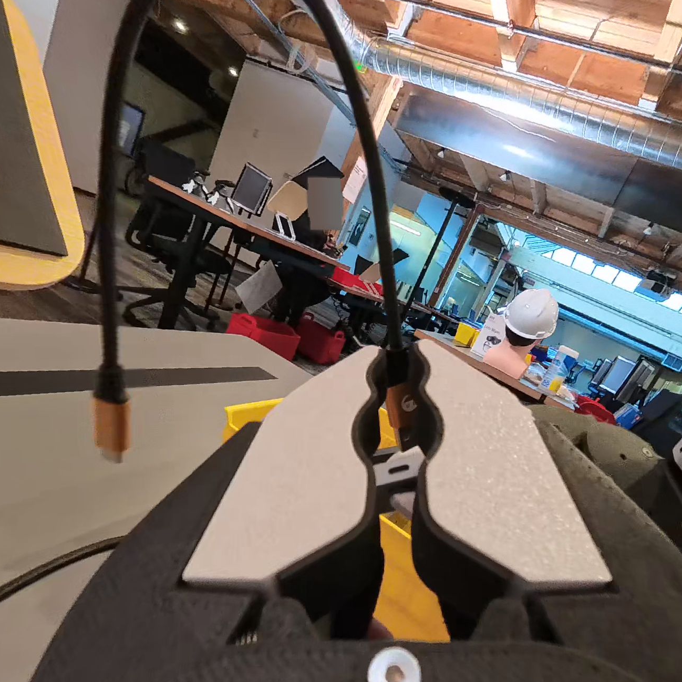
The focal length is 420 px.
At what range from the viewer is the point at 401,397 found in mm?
140

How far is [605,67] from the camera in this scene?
364.9cm

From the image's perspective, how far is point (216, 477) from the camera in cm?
8.2

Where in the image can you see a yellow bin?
(248, 416)

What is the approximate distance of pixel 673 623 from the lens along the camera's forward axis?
1.87 inches

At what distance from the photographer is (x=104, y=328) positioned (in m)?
0.142

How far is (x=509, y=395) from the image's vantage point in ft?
0.313

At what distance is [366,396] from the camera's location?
101mm

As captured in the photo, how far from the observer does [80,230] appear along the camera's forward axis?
32.7 centimetres
